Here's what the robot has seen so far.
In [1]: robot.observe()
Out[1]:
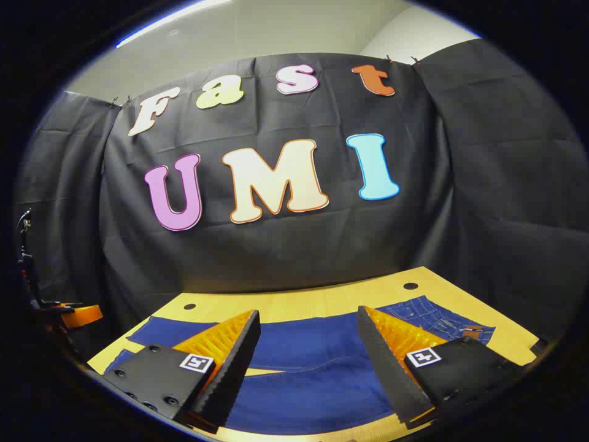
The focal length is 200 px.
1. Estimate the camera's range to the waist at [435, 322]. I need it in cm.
30.9 cm
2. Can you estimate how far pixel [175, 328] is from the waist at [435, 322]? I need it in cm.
71.2 cm
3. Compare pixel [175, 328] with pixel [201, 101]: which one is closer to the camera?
Pixel [175, 328]
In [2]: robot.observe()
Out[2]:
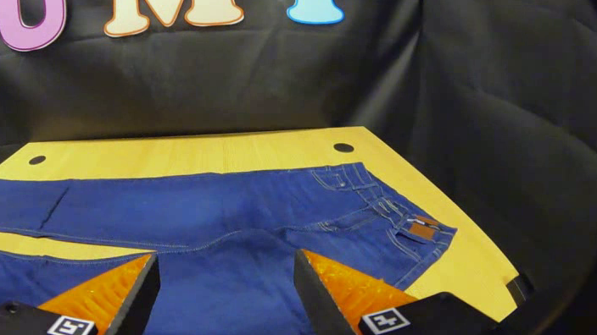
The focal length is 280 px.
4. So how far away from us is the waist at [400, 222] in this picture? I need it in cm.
41.5 cm
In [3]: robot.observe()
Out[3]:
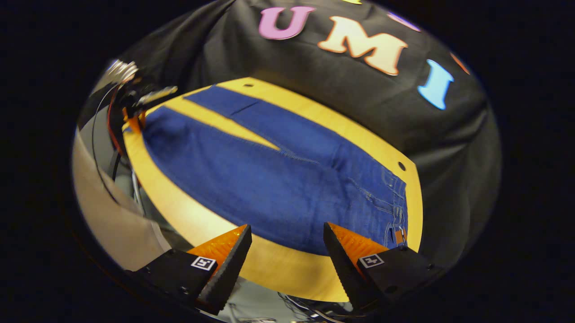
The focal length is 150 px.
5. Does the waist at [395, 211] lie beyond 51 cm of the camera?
No
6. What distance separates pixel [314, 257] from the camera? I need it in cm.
19.2 cm
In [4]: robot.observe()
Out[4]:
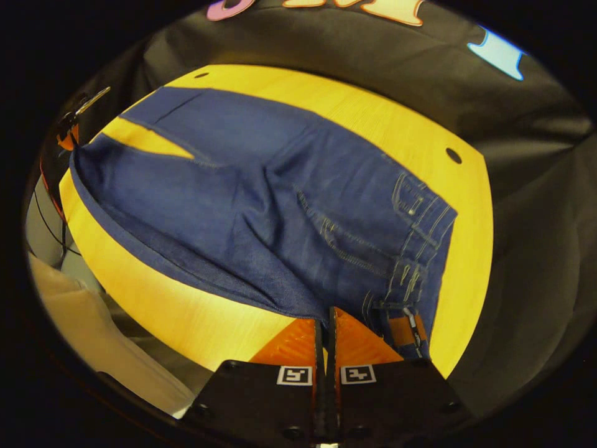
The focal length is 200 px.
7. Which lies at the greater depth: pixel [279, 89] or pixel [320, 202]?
Pixel [279, 89]
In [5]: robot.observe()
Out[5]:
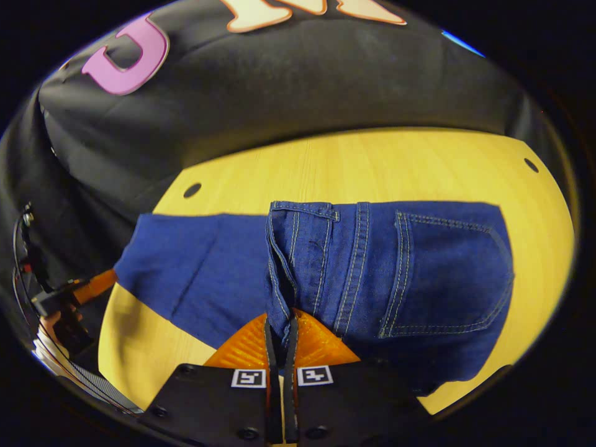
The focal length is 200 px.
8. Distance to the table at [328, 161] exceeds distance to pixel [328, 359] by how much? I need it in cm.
23.0 cm
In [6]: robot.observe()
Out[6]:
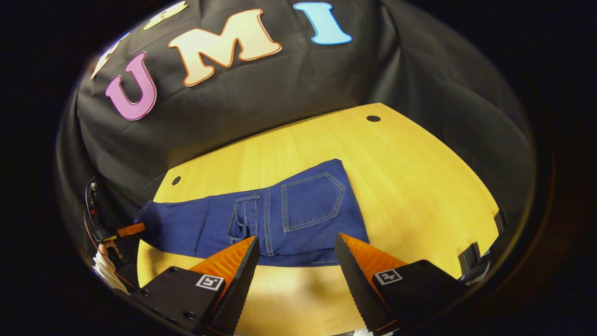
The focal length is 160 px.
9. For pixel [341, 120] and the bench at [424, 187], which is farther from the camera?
Pixel [341, 120]
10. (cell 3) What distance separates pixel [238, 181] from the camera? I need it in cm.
25.3 cm
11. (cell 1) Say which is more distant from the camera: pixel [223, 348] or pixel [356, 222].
Pixel [356, 222]
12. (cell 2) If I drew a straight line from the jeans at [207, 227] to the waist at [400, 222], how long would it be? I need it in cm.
29.9 cm
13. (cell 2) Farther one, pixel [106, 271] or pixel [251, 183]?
Pixel [251, 183]
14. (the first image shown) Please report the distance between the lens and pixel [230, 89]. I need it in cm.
62.3 cm
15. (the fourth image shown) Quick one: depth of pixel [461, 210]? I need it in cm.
28.6 cm
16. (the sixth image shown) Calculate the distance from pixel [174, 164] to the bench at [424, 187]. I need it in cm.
101.3 cm
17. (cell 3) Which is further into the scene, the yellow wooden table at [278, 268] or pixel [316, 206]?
Pixel [316, 206]
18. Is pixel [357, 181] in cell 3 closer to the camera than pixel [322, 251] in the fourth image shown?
No
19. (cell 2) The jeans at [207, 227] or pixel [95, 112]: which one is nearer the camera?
The jeans at [207, 227]
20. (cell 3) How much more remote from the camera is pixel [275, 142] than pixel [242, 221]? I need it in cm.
14.8 cm
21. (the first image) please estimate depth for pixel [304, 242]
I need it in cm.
64.6 cm
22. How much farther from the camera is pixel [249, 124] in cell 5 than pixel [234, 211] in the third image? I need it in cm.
8.8 cm
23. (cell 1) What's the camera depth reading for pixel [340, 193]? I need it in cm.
62.8 cm
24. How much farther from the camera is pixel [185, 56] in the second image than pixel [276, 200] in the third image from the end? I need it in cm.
27.7 cm
